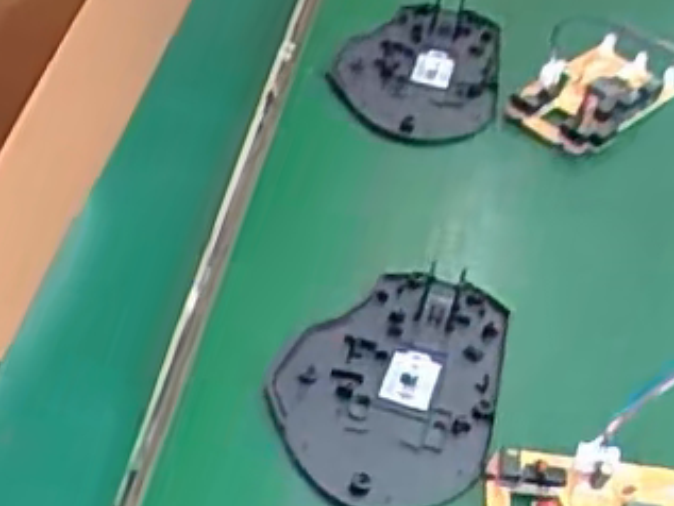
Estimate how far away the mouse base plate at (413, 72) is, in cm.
53.3
